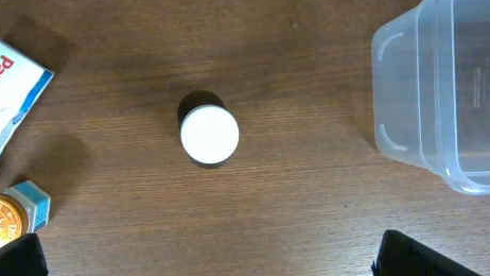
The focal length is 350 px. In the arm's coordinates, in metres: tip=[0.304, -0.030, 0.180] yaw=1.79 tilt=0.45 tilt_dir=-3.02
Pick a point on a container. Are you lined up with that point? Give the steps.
Container: pixel (454, 119)
Spot straight below the gripper: (202, 168)
Offset right in the picture ≈ 0.143 m
Offset up in the picture ≈ 0.040 m
Picture right, in the arm's axes = (cos(yaw), sin(yaw)) = (cos(1.79), sin(1.79)) = (-0.217, 0.976)
Picture up, in the arm's axes = (-sin(yaw), cos(yaw)) = (-0.976, -0.217)
Move = offset right × picture right + offset up × picture up = 0.143 × (-0.217, 0.976) + 0.040 × (-0.976, -0.217) = (-0.070, 0.131) m
Target = tip + move = (0.304, -0.030) + (-0.070, 0.131) = (0.234, 0.101) m
Distance to move = √((-0.070)² + 0.131²) = 0.149 m
Lined up (within 0.02 m)? 0.149 ≥ 0.02, so no
